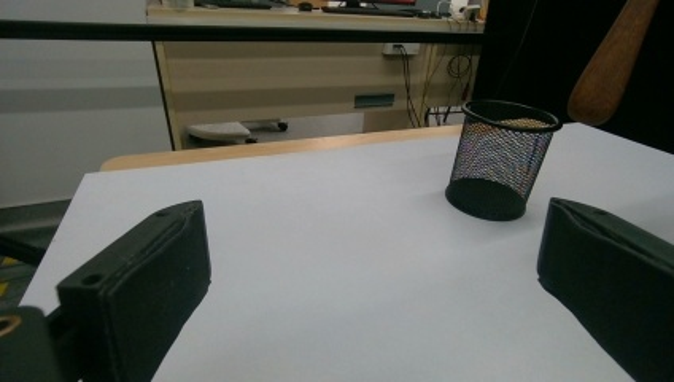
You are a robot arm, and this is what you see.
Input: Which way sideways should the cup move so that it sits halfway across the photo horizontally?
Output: Left.
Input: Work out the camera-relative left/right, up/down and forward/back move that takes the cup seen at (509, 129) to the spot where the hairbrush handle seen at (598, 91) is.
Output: Right: 1.6 inches, up: 0.7 inches, back: 2.0 inches.
